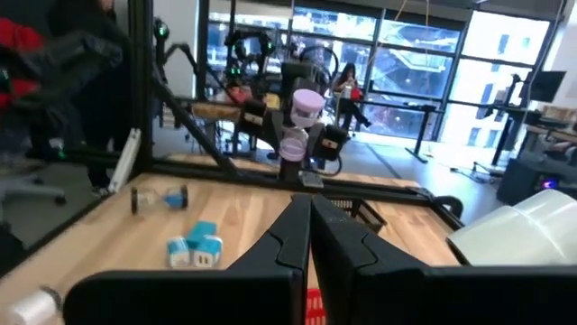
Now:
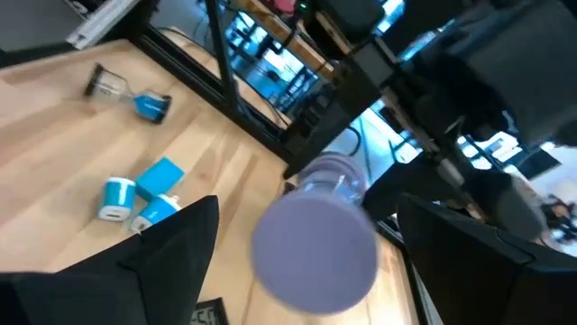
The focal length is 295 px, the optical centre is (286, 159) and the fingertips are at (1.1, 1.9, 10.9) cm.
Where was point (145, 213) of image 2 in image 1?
[199, 248]
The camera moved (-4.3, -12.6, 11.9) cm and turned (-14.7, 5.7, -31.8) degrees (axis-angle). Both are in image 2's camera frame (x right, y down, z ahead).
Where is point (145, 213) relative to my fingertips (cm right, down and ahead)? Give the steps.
Same point in image 1: (199, 248)
Lens distortion: small
Corrected for the turn = (199, 248) rotated by (14.7, -5.7, 31.8) degrees = (155, 108)
Disparity in y = 108 - 213 = -105 px
Pixels from centre = 108 - 159 = -51 px
Depth = (focal length * move down - pixels from centre * move ahead) / disparity = (295 * (-12.6) - (-51) * 11.9) / (-105) = (-3717 - (-606.9)) / (-105) = -3110.1 / (-105) = 29.6 cm
Right of the camera = (x - centre x) * depth / focal length = (145 - 286) * 29.6 / 295 = -14.1 cm
Down from the camera = (y - centre y) * depth / focal length = (213 - 159) * 29.6 / 295 = 5.4 cm
From the fingertips = (right, down, depth) - fingertips = (-14.1, 5.4, 29.6) - (1.1, 1.9, 10.9) = (-15.2, 3.5, 18.7) cm
Between the fingers? no
